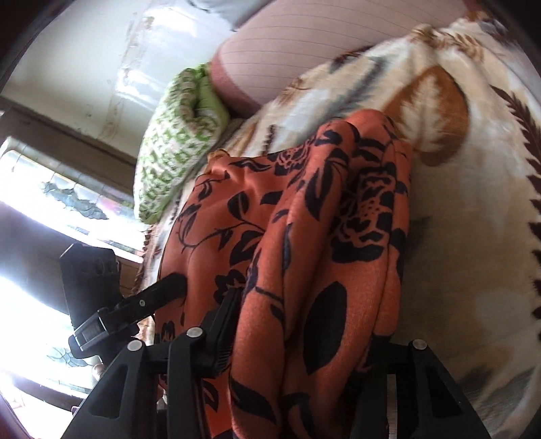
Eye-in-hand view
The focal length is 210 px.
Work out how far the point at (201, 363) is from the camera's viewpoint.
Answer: approx. 2.6 in
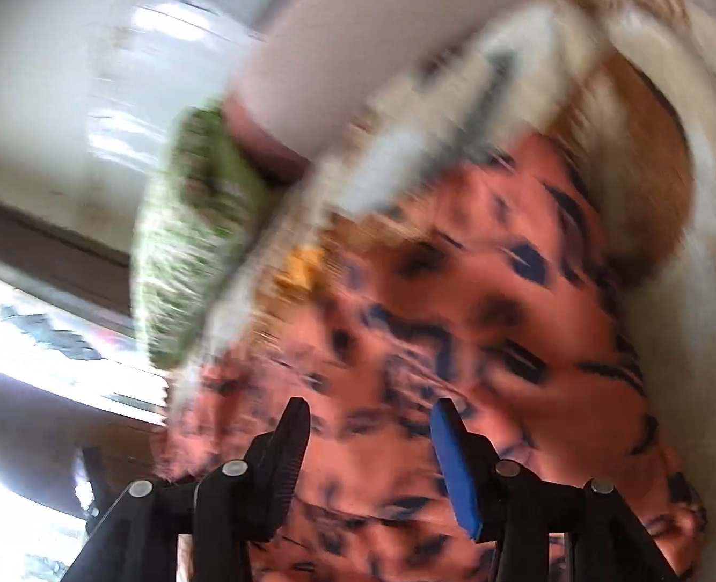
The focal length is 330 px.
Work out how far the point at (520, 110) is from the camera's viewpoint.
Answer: approx. 6.7 in
